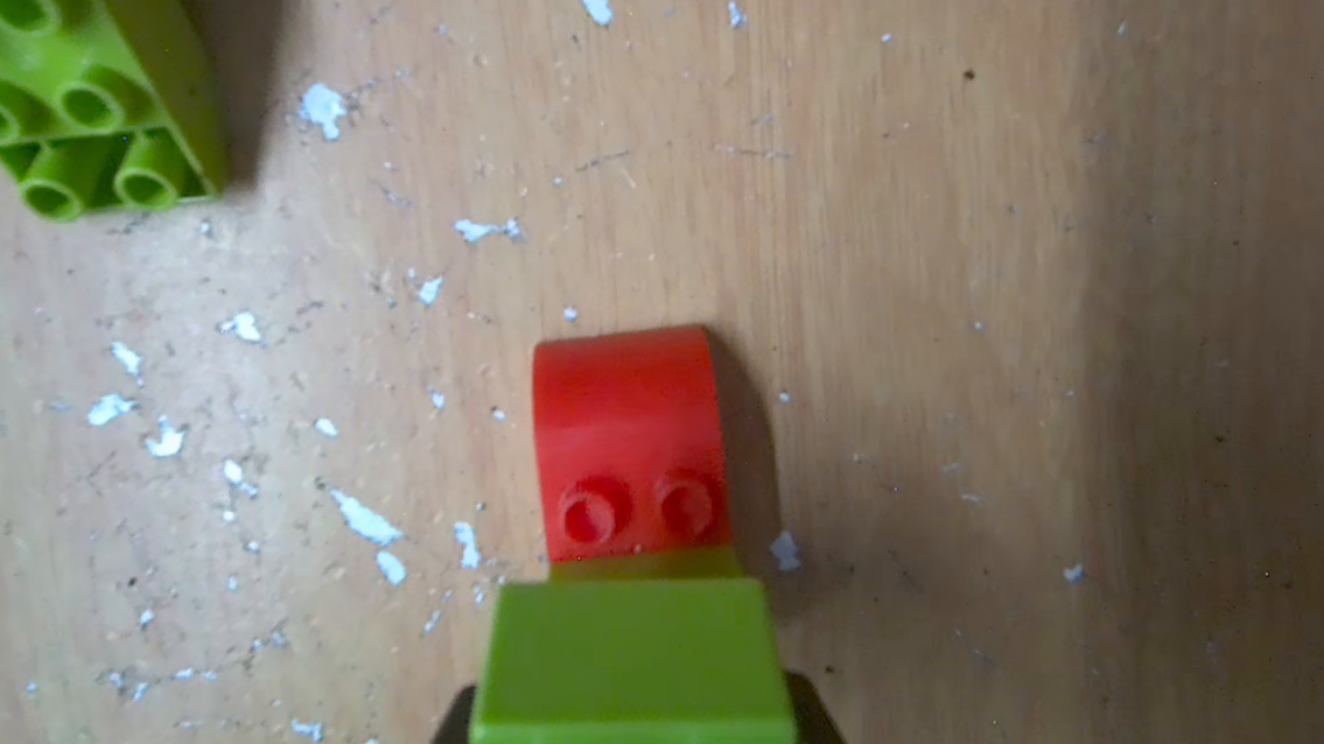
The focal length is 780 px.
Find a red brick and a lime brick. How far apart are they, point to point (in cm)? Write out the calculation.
Red brick: pixel (627, 419), depth ≈ 13.0 cm
Lime brick: pixel (631, 662), depth ≈ 8.0 cm
Gap in the image plane ≈ 1.5 cm
Depth gap = 13.0 - 8.0 = 5.0 cm
Straight-line distance = sqrt(gap in the image plane^2 + depth gap^2) = sqrt(1.5^2 + 5.0^2) = 5.2 cm
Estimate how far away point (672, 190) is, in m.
0.146
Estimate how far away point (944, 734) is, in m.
0.158
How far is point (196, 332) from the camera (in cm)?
14.7
